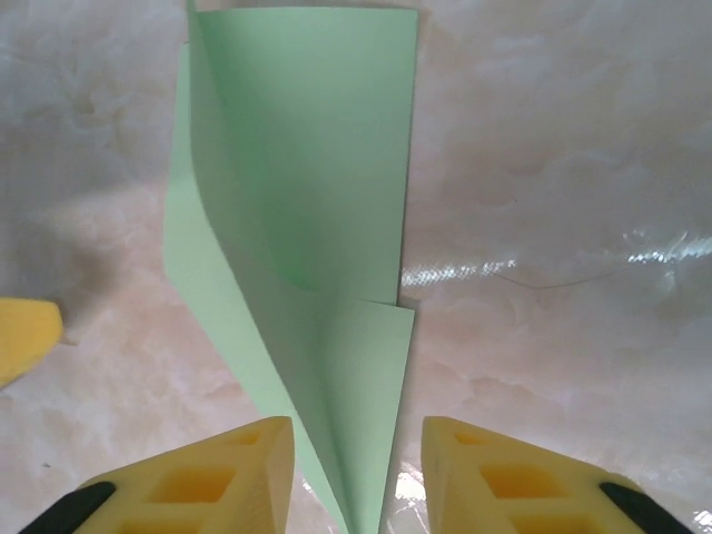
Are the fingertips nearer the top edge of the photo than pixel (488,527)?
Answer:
Yes.
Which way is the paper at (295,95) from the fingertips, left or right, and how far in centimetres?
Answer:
Estimate: 2 cm left.
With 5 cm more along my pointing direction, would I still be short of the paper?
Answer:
yes
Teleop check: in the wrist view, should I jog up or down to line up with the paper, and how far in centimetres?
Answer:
Should be 6 cm up.
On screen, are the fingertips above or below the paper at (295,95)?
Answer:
In the camera image, the fingertips are below the paper at (295,95).
